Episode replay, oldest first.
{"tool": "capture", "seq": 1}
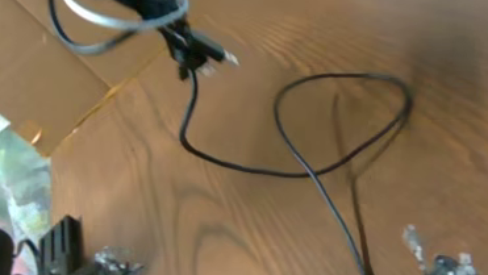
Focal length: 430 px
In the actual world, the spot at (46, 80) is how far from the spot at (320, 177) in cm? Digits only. 71.9
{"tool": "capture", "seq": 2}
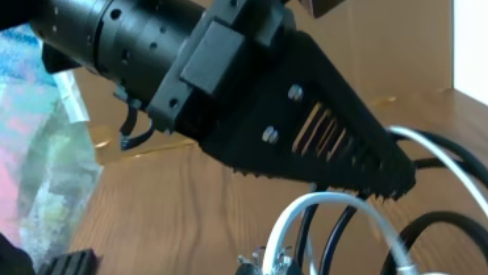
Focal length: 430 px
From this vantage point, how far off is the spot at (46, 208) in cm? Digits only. 99.0
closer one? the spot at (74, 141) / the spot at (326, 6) spot at (326, 6)
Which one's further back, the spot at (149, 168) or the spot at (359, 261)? spot at (149, 168)
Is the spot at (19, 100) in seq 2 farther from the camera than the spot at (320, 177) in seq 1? Yep.
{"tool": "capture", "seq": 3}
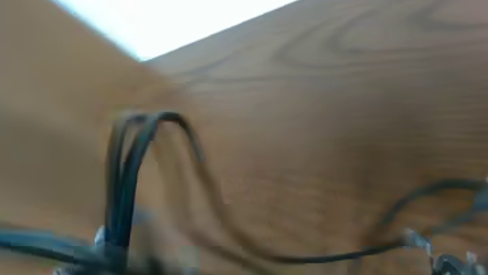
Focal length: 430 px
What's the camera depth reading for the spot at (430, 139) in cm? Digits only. 33.0
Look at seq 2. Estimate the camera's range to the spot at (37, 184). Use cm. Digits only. 96.9
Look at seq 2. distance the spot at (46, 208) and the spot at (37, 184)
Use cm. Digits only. 6.2
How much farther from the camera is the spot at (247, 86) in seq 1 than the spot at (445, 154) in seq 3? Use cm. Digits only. 31.0
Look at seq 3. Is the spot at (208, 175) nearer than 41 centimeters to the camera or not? Nope.
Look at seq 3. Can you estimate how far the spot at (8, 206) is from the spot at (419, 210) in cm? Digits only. 78.1
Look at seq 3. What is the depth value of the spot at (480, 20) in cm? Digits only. 35.3
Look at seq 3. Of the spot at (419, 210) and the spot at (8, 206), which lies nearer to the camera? spot at (419, 210)
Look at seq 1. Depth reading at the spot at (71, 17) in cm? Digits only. 88.3
